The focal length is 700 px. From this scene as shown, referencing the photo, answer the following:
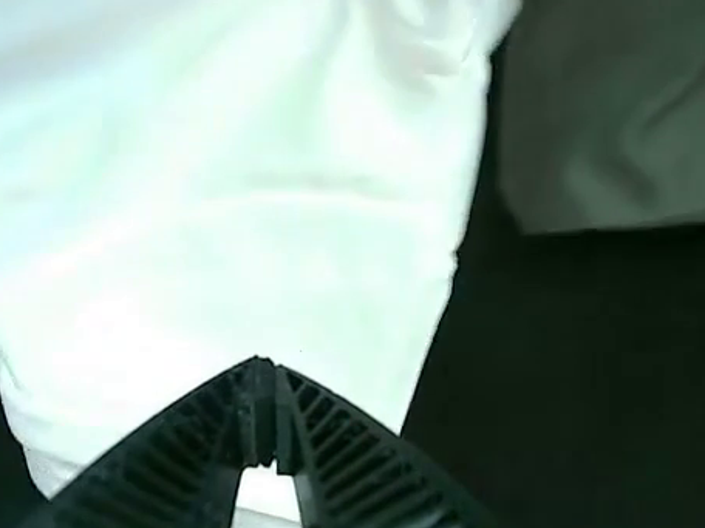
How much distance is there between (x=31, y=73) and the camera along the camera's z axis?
18.8 centimetres

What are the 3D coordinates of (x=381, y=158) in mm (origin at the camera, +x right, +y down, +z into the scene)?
(8, -30, 202)

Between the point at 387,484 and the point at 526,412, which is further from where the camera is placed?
the point at 526,412

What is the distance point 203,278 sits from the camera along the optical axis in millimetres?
199

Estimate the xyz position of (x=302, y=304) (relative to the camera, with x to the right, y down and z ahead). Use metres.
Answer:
(-0.015, 0.012, 0.203)

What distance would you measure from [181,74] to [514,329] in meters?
0.122

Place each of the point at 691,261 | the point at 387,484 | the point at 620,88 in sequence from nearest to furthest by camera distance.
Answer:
the point at 387,484 → the point at 620,88 → the point at 691,261

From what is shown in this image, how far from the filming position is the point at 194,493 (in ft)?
0.310

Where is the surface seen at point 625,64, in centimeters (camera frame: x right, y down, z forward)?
(6.6, -4.9, 17.5)

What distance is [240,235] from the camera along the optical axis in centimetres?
20.1

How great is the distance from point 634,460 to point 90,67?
0.656 feet

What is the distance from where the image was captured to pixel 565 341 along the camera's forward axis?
0.708 ft

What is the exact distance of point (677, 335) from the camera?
218 millimetres

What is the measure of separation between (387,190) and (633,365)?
93 mm

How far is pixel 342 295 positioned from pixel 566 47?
89mm

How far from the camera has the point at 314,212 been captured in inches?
7.97

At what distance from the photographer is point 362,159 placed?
0.202 meters

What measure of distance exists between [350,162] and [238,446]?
0.350 feet

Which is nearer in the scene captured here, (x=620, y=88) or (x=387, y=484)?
(x=387, y=484)

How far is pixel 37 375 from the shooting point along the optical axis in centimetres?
19.2

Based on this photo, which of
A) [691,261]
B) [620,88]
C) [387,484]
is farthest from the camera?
[691,261]
